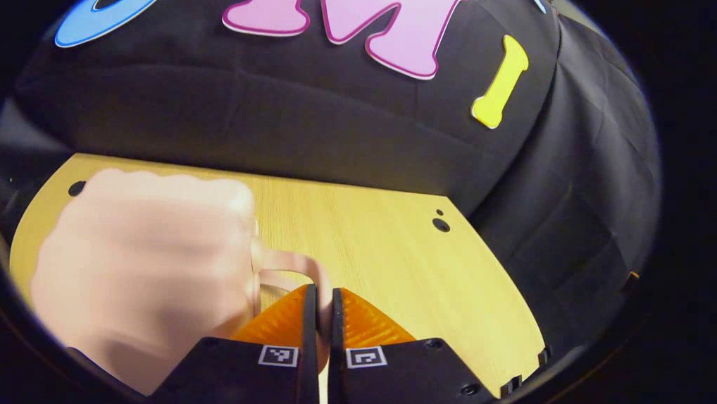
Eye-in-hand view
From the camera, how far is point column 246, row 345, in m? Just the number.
0.064
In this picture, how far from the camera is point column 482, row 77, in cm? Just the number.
38.9
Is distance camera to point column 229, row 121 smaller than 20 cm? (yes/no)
No.
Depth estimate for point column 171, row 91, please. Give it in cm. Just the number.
21.4
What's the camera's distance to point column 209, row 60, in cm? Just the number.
20.2
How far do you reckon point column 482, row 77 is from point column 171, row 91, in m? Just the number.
0.617
